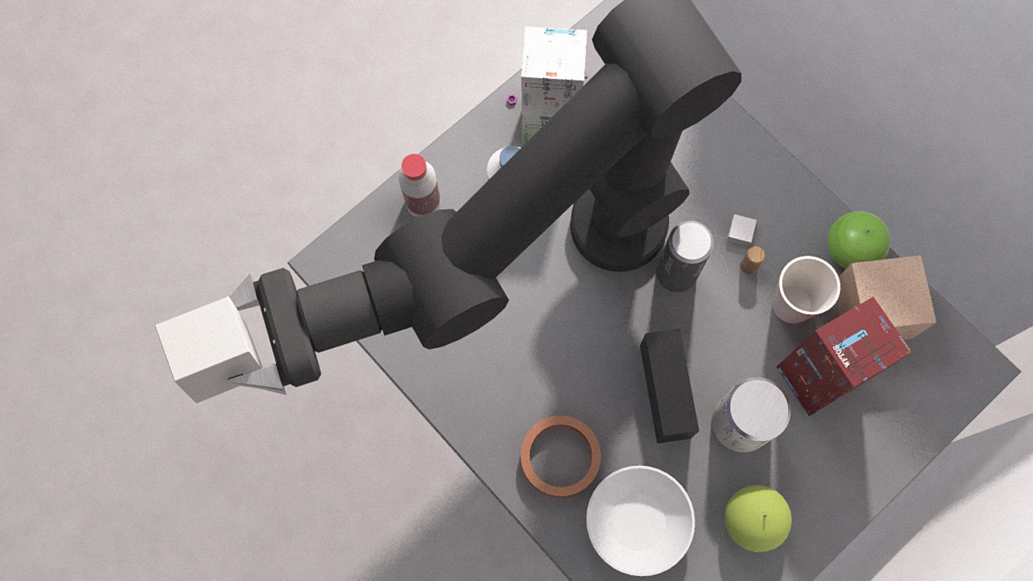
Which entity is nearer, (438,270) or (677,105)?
(677,105)

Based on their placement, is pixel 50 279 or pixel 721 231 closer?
pixel 721 231

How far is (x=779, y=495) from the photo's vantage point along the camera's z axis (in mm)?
1277

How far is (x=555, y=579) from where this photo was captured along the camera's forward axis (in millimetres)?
2055

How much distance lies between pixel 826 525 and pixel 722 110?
55.6 cm

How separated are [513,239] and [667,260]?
0.341 metres

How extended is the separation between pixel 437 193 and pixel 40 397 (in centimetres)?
118.8

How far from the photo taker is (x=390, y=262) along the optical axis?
1052 millimetres

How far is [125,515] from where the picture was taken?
209.5cm

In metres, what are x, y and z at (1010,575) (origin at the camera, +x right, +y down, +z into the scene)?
(0.445, 0.257, 0.982)

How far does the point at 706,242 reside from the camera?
127.6cm

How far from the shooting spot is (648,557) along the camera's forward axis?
1.299 m

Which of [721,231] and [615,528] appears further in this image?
[721,231]

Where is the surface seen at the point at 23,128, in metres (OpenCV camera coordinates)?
(-1.048, -0.344, 2.316)

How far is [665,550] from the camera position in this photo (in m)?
1.299

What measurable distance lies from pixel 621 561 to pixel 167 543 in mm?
1130

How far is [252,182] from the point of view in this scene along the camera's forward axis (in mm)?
2278

